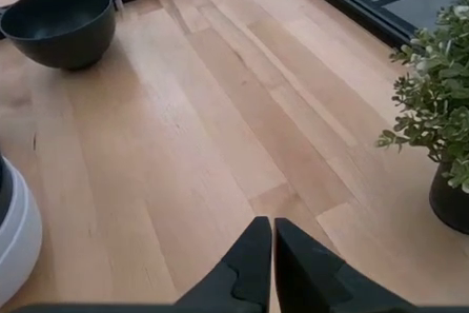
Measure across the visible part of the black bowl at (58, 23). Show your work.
Physical span ≈ 14.9 cm
Opposite edges: (0, 27), (114, 27)
Span in the image = 114 - 0 = 114 px
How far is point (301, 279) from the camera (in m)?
0.071
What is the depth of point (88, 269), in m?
0.310
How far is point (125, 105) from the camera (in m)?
0.442
